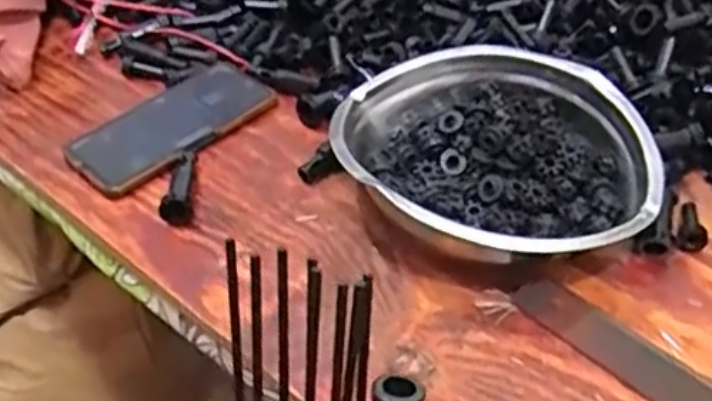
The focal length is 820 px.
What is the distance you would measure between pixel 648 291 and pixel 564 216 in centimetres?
7.0

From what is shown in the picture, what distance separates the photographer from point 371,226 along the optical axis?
57.8 cm

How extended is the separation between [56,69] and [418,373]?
460mm

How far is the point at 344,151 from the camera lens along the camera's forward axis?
1.863 feet

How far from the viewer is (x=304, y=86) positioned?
676 millimetres

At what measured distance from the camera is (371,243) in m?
0.57

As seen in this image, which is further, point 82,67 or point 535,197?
point 82,67

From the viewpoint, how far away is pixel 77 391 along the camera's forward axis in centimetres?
109.4

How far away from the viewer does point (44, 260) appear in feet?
3.20

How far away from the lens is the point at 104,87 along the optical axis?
2.384 feet

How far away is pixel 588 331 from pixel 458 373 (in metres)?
0.08

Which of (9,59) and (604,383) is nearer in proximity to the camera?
(604,383)

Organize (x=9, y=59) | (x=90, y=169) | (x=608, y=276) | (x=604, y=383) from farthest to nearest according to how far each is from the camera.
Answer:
(x=9, y=59) > (x=90, y=169) > (x=608, y=276) > (x=604, y=383)

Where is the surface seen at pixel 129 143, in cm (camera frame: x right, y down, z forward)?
(-18.0, -4.5, 64.5)

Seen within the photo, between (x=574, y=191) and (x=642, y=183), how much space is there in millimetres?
45

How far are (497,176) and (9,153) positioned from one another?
0.40 meters

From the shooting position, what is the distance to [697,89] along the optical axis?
1.988 ft

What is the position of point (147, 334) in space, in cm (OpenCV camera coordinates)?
(-26.9, 17.3, 105.2)

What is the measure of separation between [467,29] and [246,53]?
19.9 centimetres

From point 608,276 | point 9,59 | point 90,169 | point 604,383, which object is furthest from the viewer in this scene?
point 9,59

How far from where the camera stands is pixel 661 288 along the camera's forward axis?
528 millimetres

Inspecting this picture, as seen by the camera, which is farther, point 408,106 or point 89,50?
point 89,50

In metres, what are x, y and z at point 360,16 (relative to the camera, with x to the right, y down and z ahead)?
(0.004, -0.158, 0.704)
